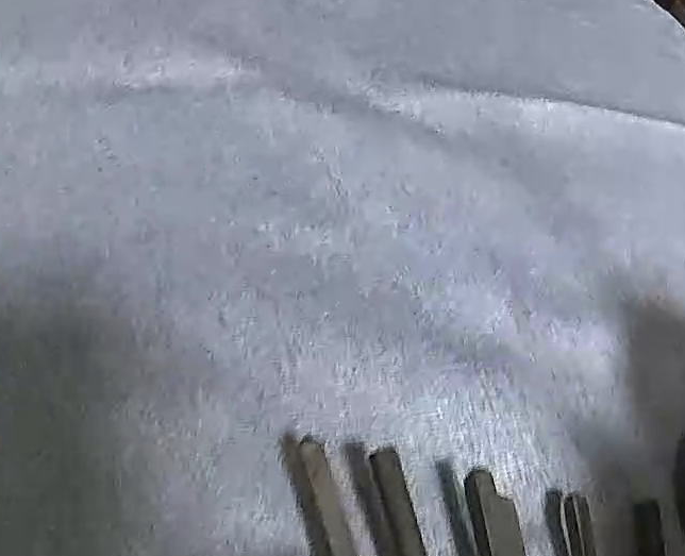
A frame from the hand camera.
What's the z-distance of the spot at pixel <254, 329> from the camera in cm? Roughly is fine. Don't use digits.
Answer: seventeen centimetres
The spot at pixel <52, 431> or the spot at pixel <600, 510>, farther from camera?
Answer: the spot at pixel <600, 510>
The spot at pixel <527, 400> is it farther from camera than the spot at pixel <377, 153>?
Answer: nope
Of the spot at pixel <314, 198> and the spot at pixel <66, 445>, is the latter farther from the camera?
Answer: nope
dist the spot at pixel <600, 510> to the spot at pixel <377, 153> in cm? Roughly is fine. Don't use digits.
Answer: fourteen centimetres
